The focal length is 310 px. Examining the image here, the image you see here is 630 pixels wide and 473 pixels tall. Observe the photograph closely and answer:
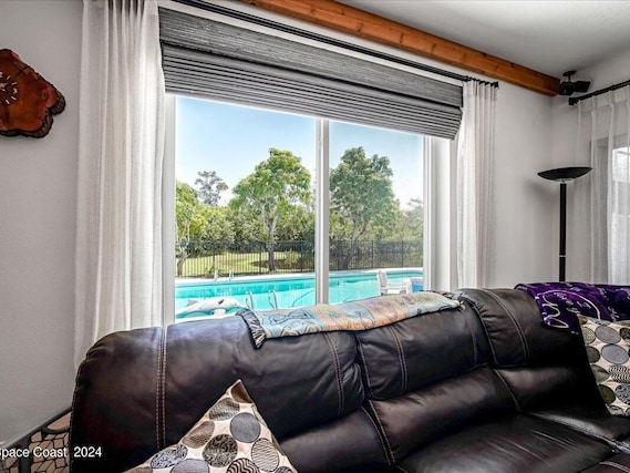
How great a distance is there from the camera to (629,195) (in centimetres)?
246

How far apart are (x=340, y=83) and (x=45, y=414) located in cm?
233

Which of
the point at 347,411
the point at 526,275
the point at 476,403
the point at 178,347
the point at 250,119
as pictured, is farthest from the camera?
the point at 526,275

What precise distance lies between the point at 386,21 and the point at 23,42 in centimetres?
201

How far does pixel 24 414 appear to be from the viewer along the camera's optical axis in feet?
4.36

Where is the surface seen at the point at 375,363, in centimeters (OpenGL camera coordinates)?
(24, -51, -128)

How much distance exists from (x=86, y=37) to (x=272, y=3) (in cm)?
96

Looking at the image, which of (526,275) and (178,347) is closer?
(178,347)

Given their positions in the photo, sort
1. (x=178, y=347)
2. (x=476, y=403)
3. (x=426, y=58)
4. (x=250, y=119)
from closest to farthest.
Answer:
1. (x=178, y=347)
2. (x=476, y=403)
3. (x=250, y=119)
4. (x=426, y=58)

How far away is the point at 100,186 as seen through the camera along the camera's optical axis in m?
1.39

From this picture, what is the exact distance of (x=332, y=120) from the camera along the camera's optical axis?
2.08 m

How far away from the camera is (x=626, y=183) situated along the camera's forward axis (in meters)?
2.48

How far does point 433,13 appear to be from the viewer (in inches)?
81.0

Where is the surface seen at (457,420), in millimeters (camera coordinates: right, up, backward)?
(588, -761, -1324)

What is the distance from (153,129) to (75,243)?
0.64 m

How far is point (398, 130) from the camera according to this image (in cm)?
230

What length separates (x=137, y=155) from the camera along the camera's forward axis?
1459 millimetres

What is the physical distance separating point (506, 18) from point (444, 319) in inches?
79.6

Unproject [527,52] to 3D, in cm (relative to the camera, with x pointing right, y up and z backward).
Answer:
(167, 145, -255)

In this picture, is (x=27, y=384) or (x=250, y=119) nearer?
(x=27, y=384)

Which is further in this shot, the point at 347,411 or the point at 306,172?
the point at 306,172

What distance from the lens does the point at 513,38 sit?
2343 millimetres

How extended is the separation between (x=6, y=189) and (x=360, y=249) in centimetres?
198
